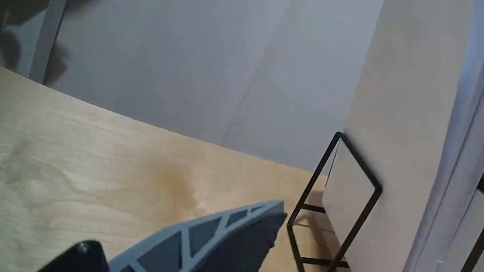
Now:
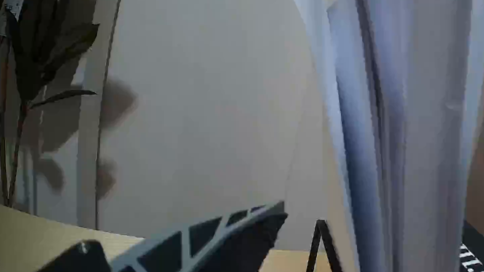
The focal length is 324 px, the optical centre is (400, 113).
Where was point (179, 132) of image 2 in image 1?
[141, 33]
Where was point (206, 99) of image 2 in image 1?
[177, 7]
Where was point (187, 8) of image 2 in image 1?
out of view
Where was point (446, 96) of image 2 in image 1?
out of view
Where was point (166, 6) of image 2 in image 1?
out of view
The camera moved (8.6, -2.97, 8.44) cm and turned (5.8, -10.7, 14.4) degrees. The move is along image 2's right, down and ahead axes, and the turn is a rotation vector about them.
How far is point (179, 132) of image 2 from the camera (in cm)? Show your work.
In image 1: (141, 33)
Lens distortion: too large to triangulate
Depth ≈ 123.6 cm
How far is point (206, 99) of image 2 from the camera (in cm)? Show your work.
In image 1: (177, 7)
Lens distortion: too large to triangulate
Depth ≈ 125.7 cm
